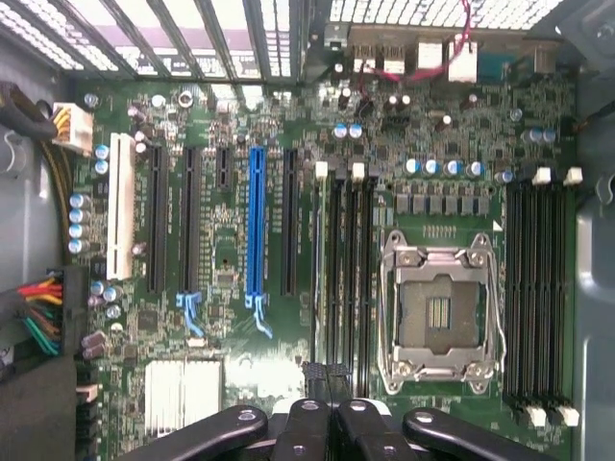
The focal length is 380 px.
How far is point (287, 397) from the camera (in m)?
0.237
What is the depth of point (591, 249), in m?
0.238
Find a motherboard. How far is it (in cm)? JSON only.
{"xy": [381, 230], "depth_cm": 23.3}
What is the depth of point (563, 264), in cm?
24.1
